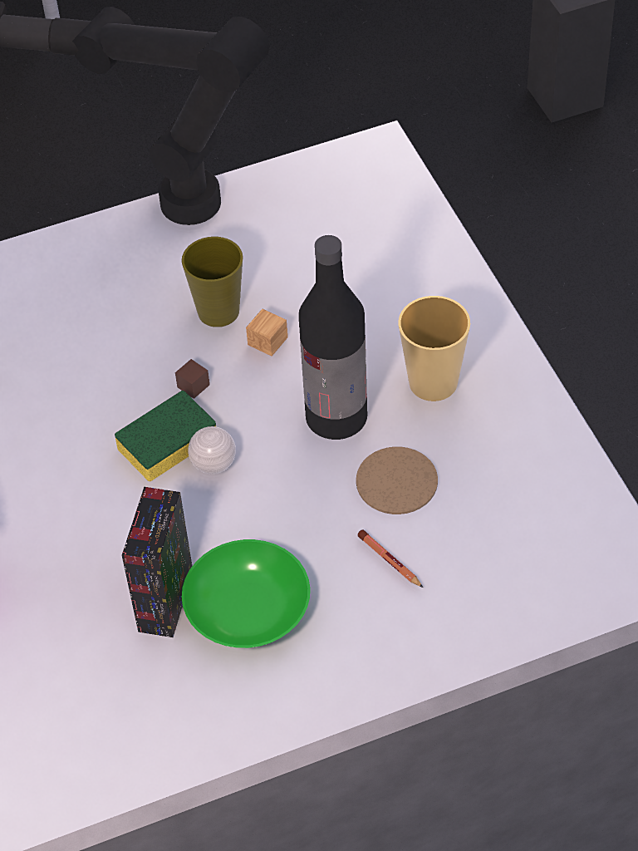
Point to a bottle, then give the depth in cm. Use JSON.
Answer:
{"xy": [333, 349], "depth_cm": 213.4}

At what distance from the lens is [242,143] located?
3.49 meters

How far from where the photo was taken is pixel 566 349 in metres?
3.15

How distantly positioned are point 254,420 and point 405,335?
0.697 feet

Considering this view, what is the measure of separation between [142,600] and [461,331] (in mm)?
520

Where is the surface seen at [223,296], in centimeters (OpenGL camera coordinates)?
(-11.9, 16.1, -233.1)

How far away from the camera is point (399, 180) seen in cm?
253.5

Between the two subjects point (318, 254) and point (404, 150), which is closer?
point (318, 254)

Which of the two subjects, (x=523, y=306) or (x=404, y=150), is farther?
(x=523, y=306)

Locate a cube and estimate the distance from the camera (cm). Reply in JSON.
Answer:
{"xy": [192, 378], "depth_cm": 229.7}

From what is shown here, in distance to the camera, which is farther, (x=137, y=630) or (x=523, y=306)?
(x=523, y=306)

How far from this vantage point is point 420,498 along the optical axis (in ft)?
7.23

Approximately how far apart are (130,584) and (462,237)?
0.72m

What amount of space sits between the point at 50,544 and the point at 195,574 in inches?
7.40

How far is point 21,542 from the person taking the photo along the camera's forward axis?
2190 mm

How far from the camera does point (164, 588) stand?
2022 mm

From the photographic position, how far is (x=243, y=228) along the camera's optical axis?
2.49 metres

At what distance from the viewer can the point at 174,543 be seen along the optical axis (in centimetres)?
204.4

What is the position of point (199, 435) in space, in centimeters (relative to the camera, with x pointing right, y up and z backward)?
(-14.1, -1.1, -221.0)
